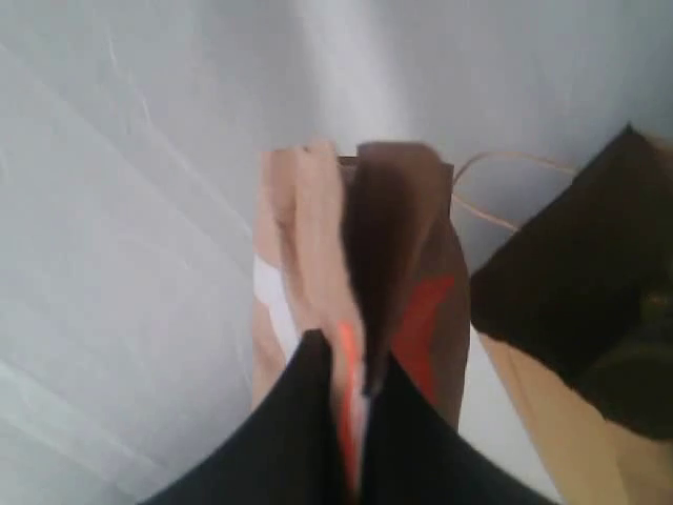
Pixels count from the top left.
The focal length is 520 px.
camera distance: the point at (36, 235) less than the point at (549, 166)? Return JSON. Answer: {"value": true}
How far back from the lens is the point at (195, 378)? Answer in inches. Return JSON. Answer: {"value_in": 29.3}
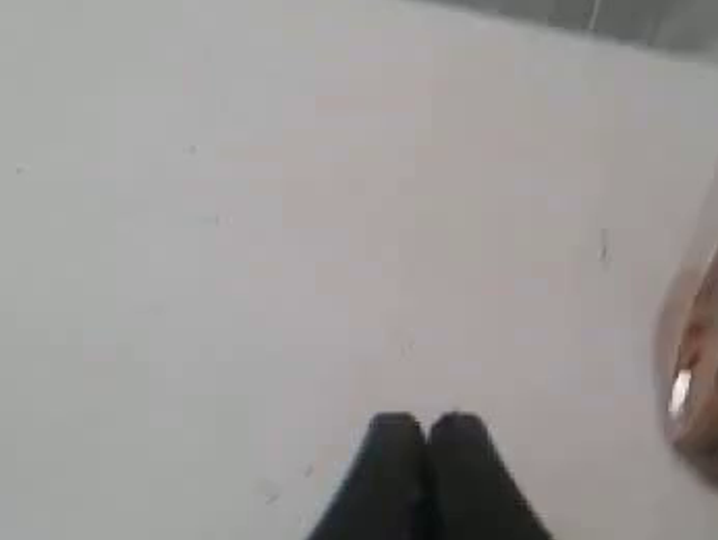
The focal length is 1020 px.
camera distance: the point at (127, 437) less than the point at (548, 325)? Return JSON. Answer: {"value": true}
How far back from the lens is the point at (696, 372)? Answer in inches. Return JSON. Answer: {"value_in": 14.8}
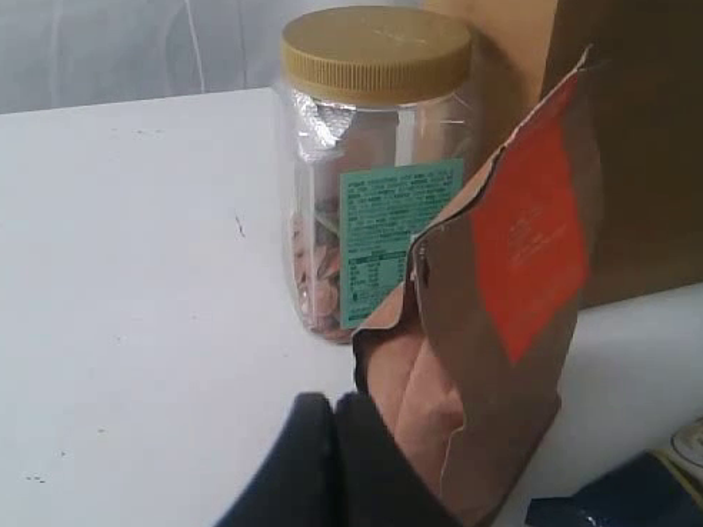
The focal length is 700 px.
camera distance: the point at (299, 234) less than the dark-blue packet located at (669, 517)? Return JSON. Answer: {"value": false}
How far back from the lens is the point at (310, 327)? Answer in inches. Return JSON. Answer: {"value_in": 15.4}
